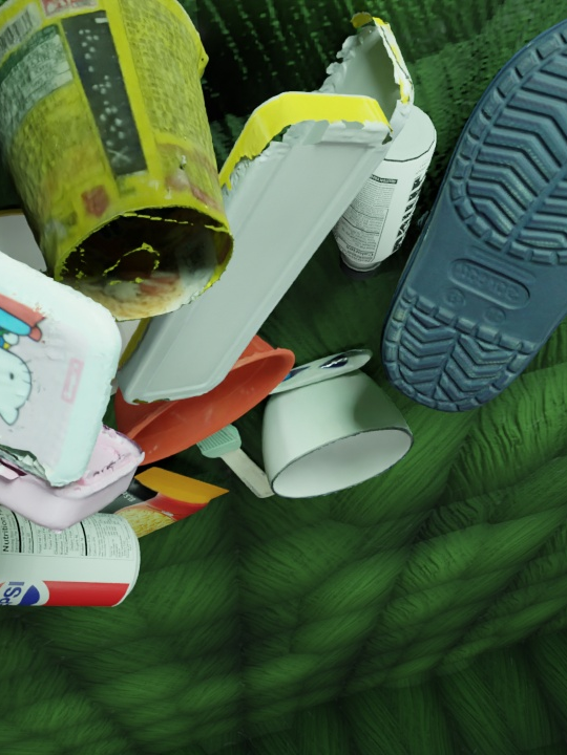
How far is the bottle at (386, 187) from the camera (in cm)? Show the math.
Opposite edges: (435, 128), (347, 266)
Real size across the view ≈ 8.7 cm
Size in pixels = √((435 - 347)² + (266 - 128)²) = 164 px
Focal length ≈ 960 px
Depth = focal length · real size / size in pixels = 960 · 8.7 / 164 = 50.9 cm
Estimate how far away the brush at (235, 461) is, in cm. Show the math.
Opposite edges: (219, 429), (263, 498)
Real size across the view ≈ 7.1 cm
Size in pixels = √((263 - 219)² + (498 - 429)²) = 82 px
Depth = focal length · real size / size in pixels = 960 · 7.1 / 82 = 83.1 cm
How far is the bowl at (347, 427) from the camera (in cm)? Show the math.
Opposite edges: (263, 461), (405, 420)
Real size across the view ≈ 11.4 cm
Size in pixels = √((405 - 263)² + (461 - 420)²) = 148 px
Depth = focal length · real size / size in pixels = 960 · 11.4 / 148 = 73.9 cm
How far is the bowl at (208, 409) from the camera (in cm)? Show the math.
Opposite edges: (116, 428), (294, 360)
Real size across the view ≈ 12.1 cm
Size in pixels = √((294 - 116)² + (428 - 360)²) = 191 px
Depth = focal length · real size / size in pixels = 960 · 12.1 / 191 = 60.8 cm
